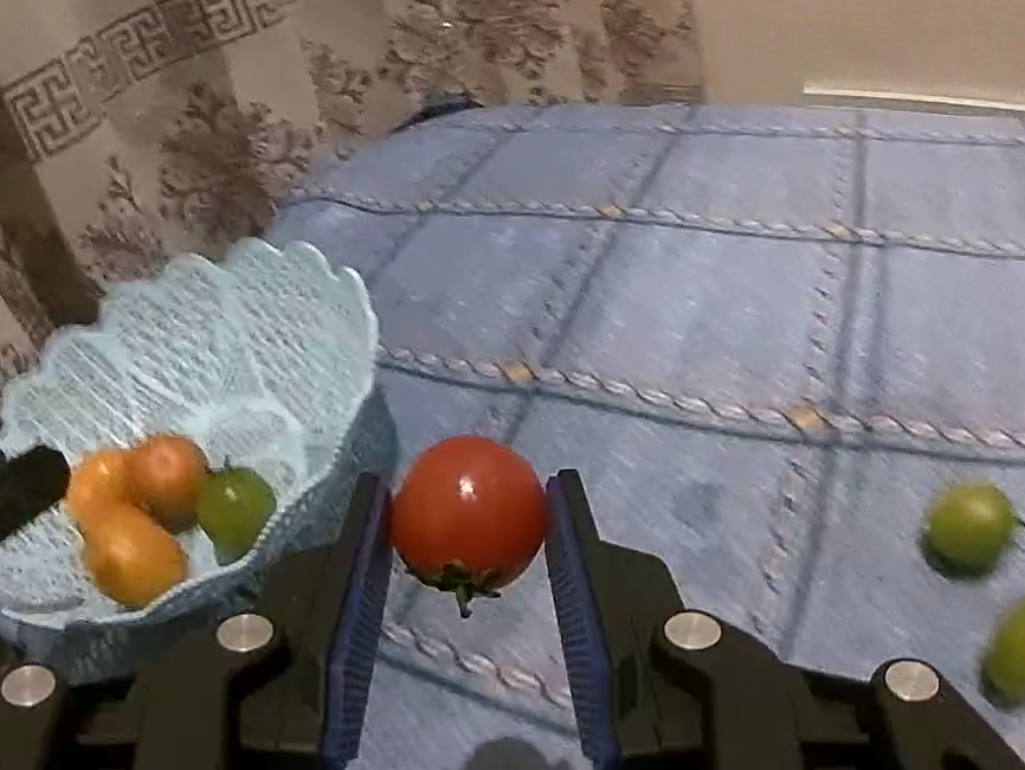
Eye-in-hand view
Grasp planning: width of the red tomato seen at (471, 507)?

Roughly 1.0 in

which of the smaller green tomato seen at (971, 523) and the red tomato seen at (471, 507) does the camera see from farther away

The smaller green tomato

